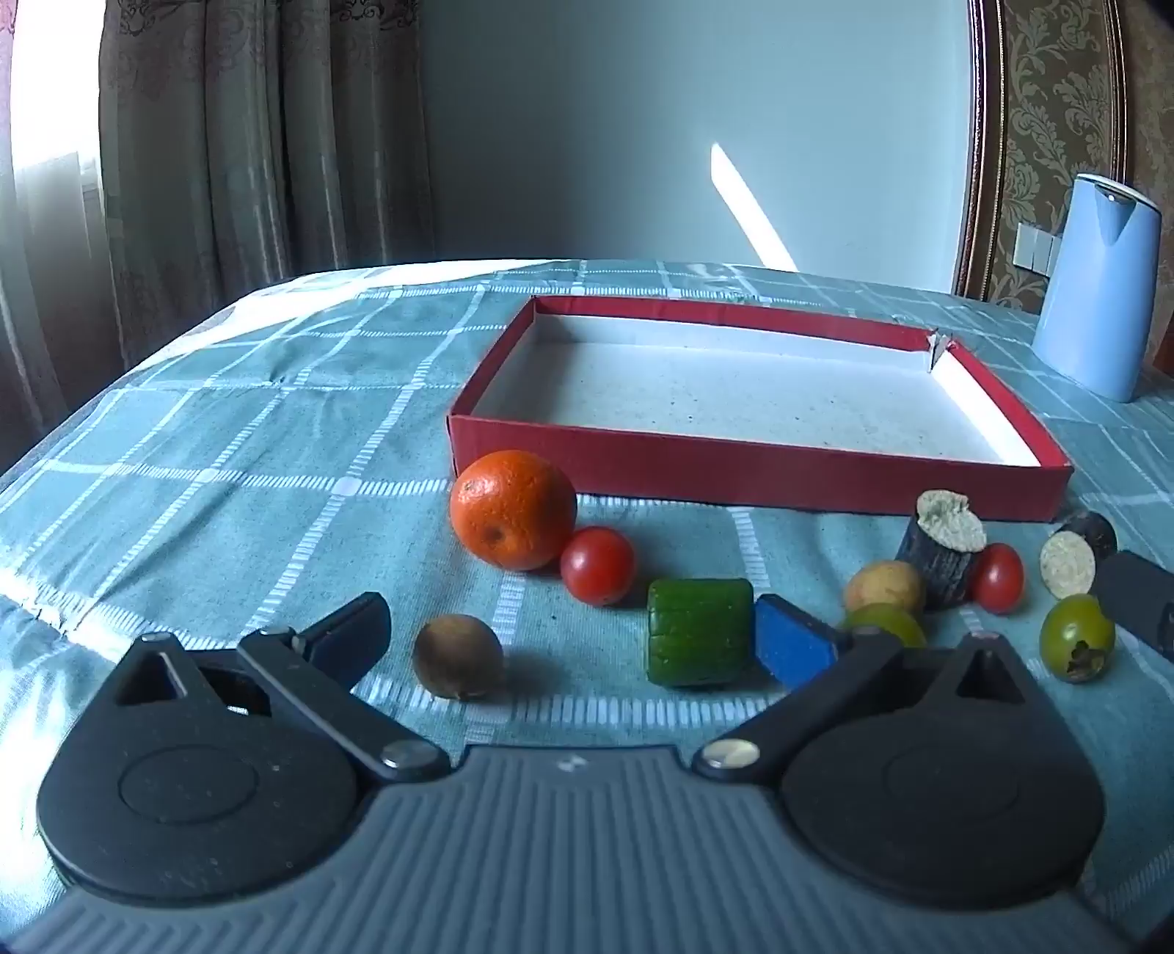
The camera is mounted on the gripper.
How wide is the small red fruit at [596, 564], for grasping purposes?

~2.5 cm

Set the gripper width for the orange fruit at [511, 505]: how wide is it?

~4.4 cm

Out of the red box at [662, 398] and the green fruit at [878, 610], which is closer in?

The green fruit

